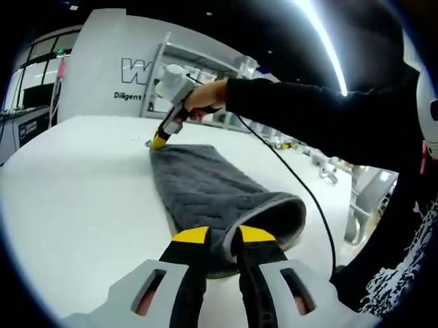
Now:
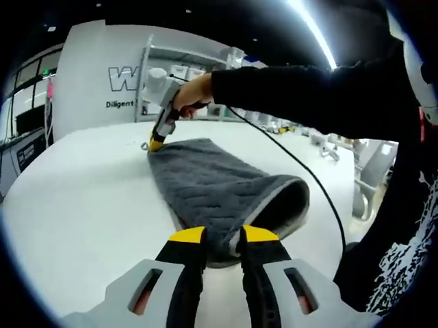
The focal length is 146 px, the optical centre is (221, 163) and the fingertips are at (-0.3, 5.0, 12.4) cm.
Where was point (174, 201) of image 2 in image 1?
[173, 206]
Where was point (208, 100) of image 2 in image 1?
[220, 106]
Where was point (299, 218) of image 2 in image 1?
[293, 237]
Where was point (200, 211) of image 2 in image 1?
[200, 220]
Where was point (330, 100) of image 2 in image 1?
[339, 125]
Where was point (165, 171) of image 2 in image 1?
[167, 173]
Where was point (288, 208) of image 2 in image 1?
[284, 226]
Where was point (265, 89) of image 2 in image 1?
[278, 106]
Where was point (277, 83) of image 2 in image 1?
[290, 101]
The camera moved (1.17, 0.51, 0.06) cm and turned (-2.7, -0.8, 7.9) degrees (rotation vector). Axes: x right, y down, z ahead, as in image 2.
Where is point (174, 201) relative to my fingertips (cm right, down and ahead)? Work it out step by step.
In image 1: (173, 206)
Lens distortion: small
Corrected for the turn = (173, 206) rotated by (2.7, 0.8, -7.9) degrees = (182, 204)
Shift in x = 182 - 174 = 8 px, too small to triangulate
Depth by eye ~ 17.5 cm
Right of the camera ~ -6.0 cm
Down from the camera ~ 4.9 cm
Offset = (right, down, depth) - fingertips = (-6.0, 4.9, 17.5) - (-0.3, 5.0, 12.4) = (-5.7, -0.1, 5.1) cm
Would closing now pinch that exact spot? no
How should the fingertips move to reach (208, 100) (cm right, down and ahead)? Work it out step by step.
In image 1: (220, 106)
Lens distortion: small
Corrected for the turn = (220, 106) rotated by (2.7, 0.8, -7.9) degrees = (214, 99)
Shift in x = 214 - 208 = 6 px, too small to triangulate
Depth by eye ~ 29.3 cm
Right of the camera ~ -2.9 cm
Down from the camera ~ -13.6 cm
Offset = (right, down, depth) - fingertips = (-2.9, -13.6, 29.3) - (-0.3, 5.0, 12.4) = (-2.6, -18.6, 16.9) cm
Would closing now pinch that exact spot? no
